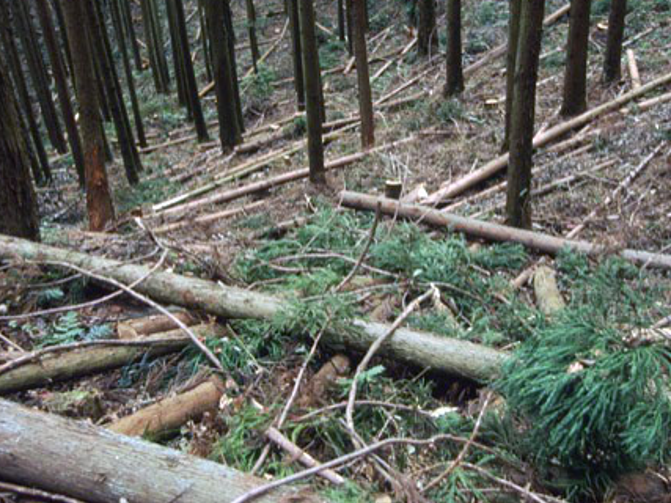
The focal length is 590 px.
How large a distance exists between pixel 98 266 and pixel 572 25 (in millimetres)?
7206

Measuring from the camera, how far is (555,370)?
2.87 meters

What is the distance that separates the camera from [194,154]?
12179 mm

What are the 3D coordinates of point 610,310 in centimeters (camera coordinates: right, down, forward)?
(206, 44, 422)

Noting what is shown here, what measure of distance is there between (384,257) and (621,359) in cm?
266

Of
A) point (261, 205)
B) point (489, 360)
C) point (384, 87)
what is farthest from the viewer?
point (384, 87)

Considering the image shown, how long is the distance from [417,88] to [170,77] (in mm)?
9744

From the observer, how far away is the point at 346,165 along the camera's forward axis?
915cm

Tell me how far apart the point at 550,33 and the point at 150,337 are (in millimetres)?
11416

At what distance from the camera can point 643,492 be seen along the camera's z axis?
283 cm

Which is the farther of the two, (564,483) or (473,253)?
(473,253)

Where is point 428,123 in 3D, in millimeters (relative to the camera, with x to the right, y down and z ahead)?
(1616, -2212, 9889)

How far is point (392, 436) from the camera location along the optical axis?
11.4 ft

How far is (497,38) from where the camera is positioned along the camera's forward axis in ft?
42.7

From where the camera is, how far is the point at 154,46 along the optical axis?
15.8 metres

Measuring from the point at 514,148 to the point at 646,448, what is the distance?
3511 mm

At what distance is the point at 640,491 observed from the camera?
283 cm

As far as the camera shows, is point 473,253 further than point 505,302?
Yes

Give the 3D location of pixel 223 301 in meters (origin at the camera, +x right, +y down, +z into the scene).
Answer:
(-0.77, 0.34, 4.28)

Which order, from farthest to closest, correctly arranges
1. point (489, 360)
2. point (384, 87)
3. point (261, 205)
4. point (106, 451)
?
point (384, 87), point (261, 205), point (489, 360), point (106, 451)

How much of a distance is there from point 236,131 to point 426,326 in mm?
7972

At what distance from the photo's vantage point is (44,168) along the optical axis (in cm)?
1250

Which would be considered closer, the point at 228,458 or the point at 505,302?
the point at 228,458
